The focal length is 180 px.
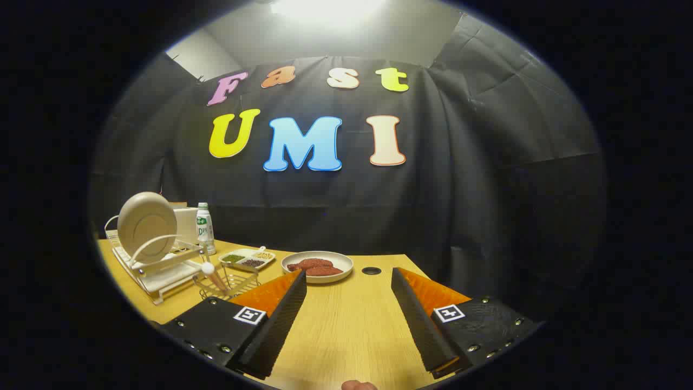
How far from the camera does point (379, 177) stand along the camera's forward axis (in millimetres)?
764

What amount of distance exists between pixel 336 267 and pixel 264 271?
0.21m

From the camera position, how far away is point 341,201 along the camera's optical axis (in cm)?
74.9

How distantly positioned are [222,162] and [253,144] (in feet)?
0.65

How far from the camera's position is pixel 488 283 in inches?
18.05

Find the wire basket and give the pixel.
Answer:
(230, 283)

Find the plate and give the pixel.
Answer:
(147, 223)

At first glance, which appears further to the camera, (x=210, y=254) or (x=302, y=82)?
(x=302, y=82)

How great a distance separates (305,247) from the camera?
0.73m

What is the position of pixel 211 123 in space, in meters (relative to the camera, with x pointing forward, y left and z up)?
(0.684, 0.814, 0.522)

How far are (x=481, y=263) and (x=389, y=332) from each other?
22.21 inches

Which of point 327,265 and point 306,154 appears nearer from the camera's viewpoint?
point 327,265

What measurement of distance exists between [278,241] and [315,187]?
0.32 meters

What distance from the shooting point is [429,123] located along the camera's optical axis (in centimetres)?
76.4

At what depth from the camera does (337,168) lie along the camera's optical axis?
29.61 inches

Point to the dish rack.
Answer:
(162, 265)

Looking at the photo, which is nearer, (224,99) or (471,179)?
(471,179)

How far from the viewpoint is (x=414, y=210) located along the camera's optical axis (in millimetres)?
766

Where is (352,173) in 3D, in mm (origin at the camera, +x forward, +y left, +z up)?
(757, -1, 144)

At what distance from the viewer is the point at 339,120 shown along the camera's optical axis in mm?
761
